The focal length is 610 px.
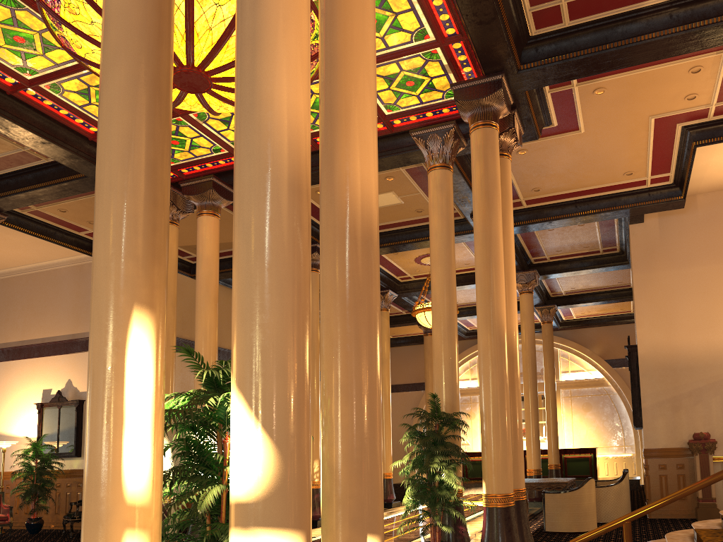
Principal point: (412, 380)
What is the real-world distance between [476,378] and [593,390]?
4.57 metres

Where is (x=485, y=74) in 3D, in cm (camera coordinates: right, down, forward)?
(86, -367, 736)

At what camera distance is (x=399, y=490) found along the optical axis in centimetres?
2212

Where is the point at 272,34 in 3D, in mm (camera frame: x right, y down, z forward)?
(-640, -1561, 2768)

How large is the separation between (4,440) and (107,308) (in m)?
14.5

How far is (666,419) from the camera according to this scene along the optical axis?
11.9 m

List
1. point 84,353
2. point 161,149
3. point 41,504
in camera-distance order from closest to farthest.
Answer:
point 161,149, point 41,504, point 84,353

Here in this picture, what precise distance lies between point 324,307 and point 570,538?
7.49 metres

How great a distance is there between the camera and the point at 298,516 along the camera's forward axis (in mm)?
2576

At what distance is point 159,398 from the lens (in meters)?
3.00

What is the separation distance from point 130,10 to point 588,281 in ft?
53.4

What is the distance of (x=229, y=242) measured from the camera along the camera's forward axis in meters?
13.6

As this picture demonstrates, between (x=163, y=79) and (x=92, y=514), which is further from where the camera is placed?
(x=163, y=79)

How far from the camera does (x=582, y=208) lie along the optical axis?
1197cm

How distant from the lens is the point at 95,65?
22.3 feet

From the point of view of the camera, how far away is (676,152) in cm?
1010

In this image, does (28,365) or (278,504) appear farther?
(28,365)

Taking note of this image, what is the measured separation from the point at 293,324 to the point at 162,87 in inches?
61.8

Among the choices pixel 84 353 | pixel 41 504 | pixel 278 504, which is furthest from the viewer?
pixel 84 353

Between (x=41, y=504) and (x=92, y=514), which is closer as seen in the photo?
(x=92, y=514)

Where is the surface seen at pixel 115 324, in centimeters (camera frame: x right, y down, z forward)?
(-139, -26, 290)

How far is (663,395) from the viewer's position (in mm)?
12004

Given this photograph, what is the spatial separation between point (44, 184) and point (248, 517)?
32.2ft
